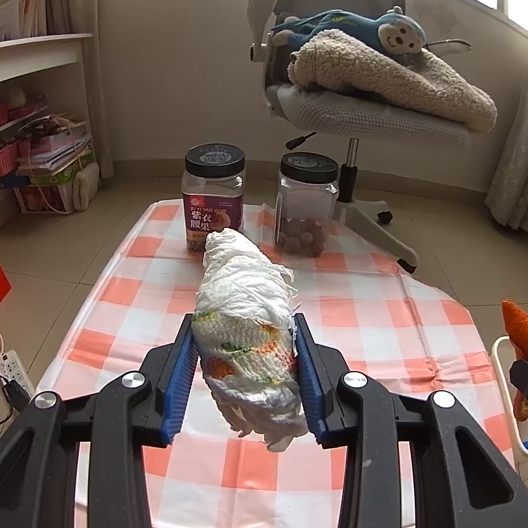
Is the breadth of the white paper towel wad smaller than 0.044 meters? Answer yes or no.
Yes
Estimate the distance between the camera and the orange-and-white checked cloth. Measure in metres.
0.220 meters
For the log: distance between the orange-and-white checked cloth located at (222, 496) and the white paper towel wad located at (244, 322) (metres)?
0.249 meters
